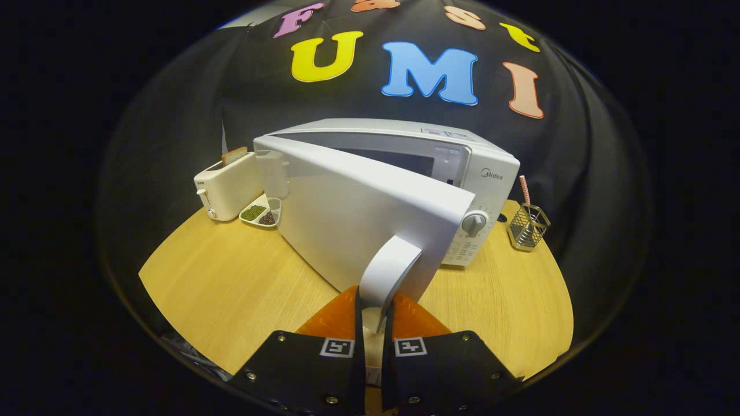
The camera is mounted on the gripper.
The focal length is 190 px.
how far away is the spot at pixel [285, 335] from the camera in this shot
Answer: about 0.064 meters
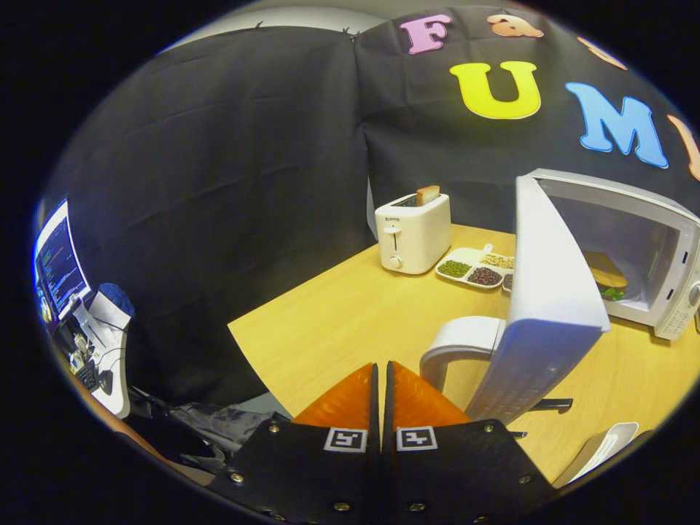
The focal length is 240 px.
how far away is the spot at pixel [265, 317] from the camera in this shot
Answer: about 0.455 meters
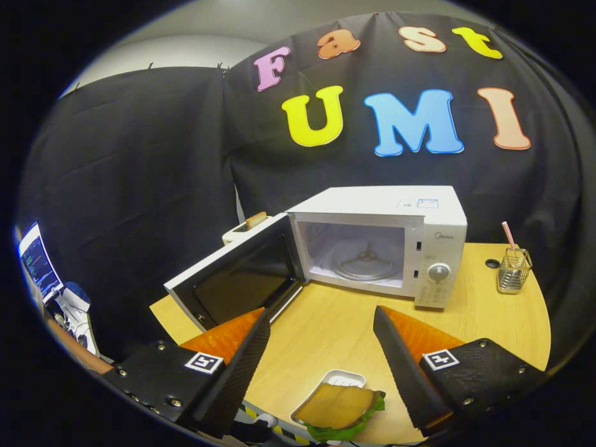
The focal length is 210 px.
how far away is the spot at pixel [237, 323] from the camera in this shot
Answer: about 0.113 meters
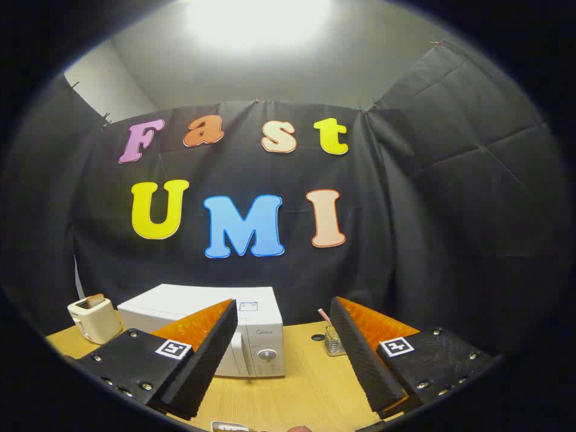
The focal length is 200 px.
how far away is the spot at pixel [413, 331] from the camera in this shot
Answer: about 0.077 meters
